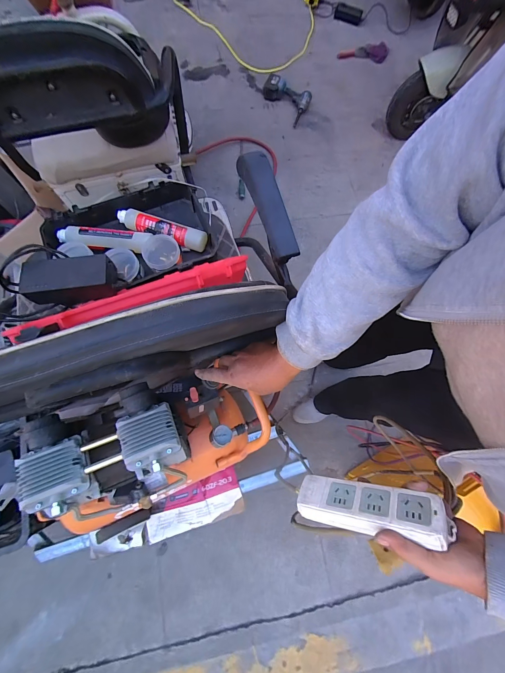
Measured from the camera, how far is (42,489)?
1.541ft

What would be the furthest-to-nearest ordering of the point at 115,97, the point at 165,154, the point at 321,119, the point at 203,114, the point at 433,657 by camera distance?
the point at 321,119, the point at 203,114, the point at 433,657, the point at 165,154, the point at 115,97

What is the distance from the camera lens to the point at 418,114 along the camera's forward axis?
143.1cm

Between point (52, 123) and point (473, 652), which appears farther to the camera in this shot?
point (473, 652)

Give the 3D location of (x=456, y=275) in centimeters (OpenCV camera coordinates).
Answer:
(14.9, -4.4, 20.9)

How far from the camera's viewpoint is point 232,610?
939 mm

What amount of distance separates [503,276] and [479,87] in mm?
123

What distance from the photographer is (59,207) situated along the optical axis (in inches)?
36.42

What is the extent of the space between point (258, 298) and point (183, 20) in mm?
2564

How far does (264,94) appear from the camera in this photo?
1675 mm

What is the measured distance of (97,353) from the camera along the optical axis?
0.288 meters

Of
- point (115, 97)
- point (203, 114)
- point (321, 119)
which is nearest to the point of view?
point (115, 97)

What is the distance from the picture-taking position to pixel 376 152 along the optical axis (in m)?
1.624

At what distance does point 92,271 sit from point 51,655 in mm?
1216

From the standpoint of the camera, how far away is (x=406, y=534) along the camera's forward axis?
310 millimetres

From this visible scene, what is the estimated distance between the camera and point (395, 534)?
1.023 feet

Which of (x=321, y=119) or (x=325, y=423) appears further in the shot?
(x=321, y=119)

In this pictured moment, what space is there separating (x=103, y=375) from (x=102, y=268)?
305 millimetres

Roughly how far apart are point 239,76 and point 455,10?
1090 millimetres

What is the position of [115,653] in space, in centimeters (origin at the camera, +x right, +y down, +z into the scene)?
(-42.8, 98.9, 89.3)

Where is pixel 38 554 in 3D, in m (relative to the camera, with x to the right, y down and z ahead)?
(-0.629, 0.641, 0.842)

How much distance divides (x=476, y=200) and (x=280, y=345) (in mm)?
237

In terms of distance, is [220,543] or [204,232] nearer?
[204,232]
